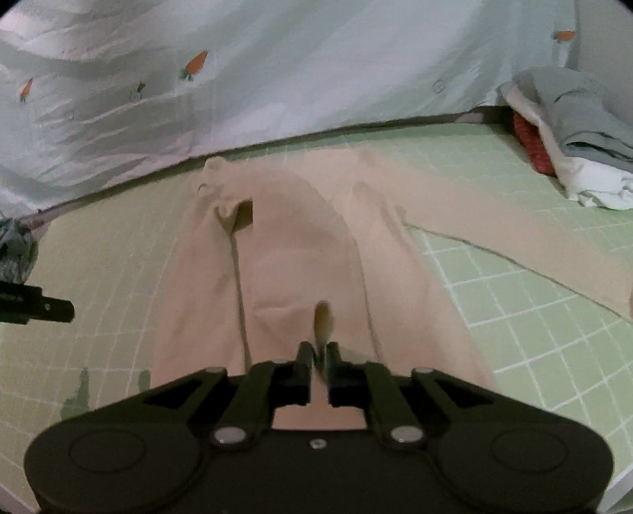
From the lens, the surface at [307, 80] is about 18.5 inches away.
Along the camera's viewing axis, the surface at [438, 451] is 1.8 inches out.
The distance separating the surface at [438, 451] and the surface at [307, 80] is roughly 21.8 inches.
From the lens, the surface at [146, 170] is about 21.8 inches away.
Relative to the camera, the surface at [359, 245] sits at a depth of 12.0 inches.
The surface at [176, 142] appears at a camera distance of 20.9 inches.
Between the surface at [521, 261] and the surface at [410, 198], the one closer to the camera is the surface at [521, 261].
